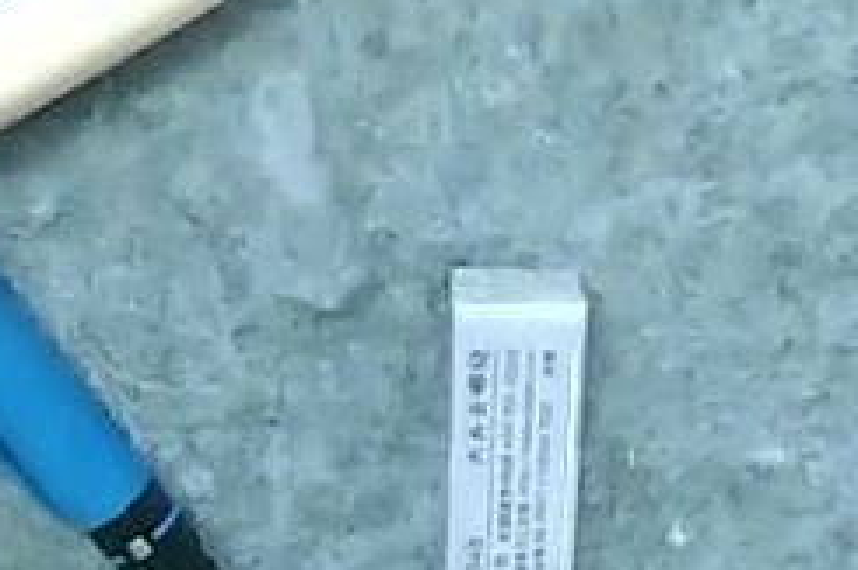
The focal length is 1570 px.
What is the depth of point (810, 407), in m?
0.197
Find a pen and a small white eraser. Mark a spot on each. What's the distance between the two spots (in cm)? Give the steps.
Pen: pixel (29, 407), depth ≈ 19.2 cm
Small white eraser: pixel (513, 319), depth ≈ 17.9 cm
Difference across the image ≈ 5.9 cm
Depth difference = 19.2 − 17.9 = 1.3 cm
Distance = √(difference across the image² + depth difference²) = √(5.9² + 1.3²) = 6.0 cm
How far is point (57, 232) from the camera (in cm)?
19.2
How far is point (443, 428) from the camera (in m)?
0.200
